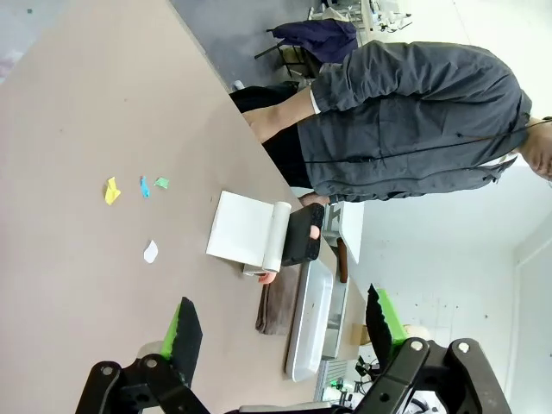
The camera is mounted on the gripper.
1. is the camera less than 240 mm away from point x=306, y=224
no
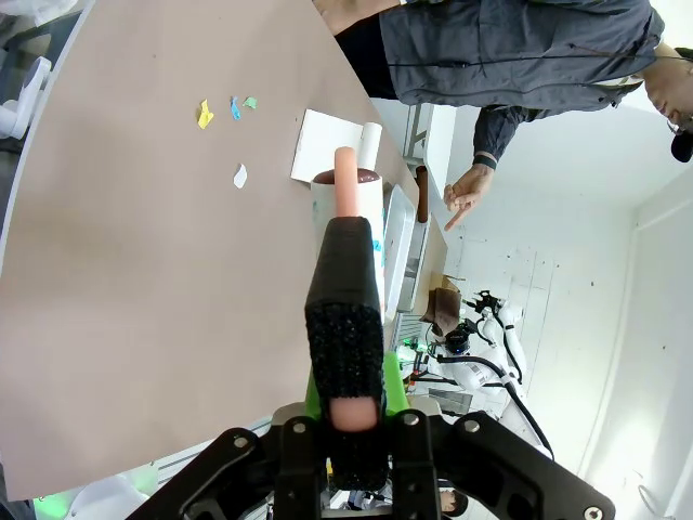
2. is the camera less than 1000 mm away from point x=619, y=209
no
